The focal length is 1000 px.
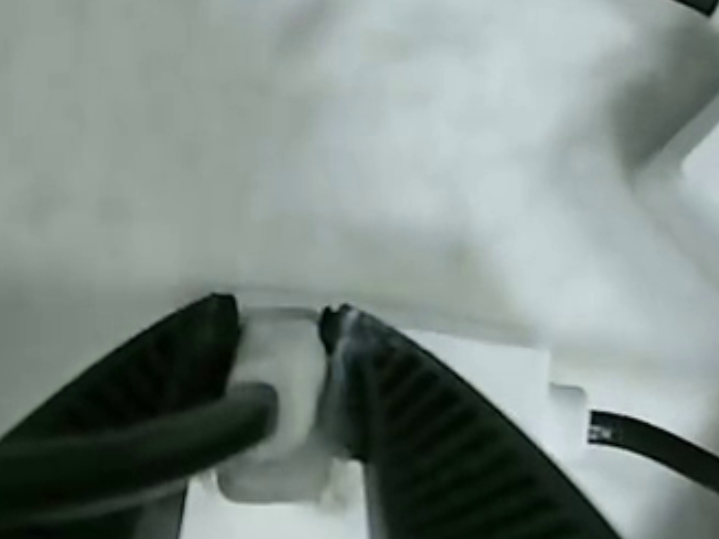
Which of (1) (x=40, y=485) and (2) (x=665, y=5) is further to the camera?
(2) (x=665, y=5)

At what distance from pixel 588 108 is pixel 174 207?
0.073 m

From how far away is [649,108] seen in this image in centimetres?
17.5

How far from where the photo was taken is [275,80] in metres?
0.165

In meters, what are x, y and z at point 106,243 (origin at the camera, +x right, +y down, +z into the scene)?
(-0.041, -0.004, 0.160)

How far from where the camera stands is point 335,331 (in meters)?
0.135

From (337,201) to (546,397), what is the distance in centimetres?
4.7

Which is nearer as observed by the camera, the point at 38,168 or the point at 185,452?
the point at 185,452

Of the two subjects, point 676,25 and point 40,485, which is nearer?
point 40,485

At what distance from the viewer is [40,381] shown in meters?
0.159

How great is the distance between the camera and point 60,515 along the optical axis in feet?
0.299

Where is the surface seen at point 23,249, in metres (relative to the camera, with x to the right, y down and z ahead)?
(-0.054, -0.003, 0.158)

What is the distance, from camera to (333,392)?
0.424ft

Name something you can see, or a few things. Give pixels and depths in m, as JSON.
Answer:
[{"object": "two-prong plug", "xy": [275, 423], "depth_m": 0.121}, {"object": "thin black lead", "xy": [704, 465], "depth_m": 0.165}]

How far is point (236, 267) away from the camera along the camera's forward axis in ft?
0.538

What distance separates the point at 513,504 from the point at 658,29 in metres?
0.105

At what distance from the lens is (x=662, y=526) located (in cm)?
17.4

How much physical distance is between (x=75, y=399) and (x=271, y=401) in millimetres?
23
